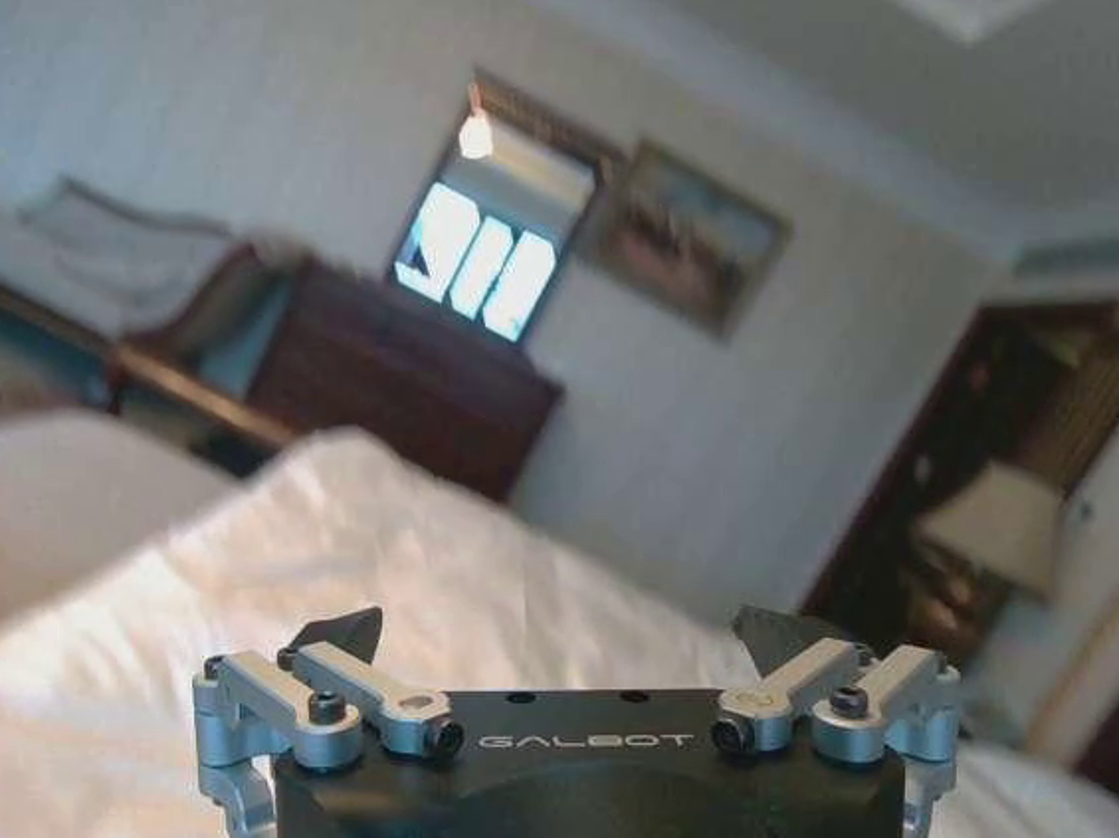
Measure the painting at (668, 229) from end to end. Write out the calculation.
Physical size: about 76.6 cm
Opposite edges: (612, 197), (757, 282)
Apparent size = sqrt((757 - 612)^2 + (282 - 197)^2) = 168 px
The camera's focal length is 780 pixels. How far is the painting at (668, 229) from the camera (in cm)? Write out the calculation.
Depth = focal length * physical size / apparent size = 780 * 76.6 / 168 = 355.6 cm
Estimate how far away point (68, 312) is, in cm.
276.7
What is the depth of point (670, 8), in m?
3.268
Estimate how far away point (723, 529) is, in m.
3.728
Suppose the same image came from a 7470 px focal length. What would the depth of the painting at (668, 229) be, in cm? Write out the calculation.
Depth = focal length * physical size / apparent size = 7470 * 76.6 / 168 = 3406.0 cm
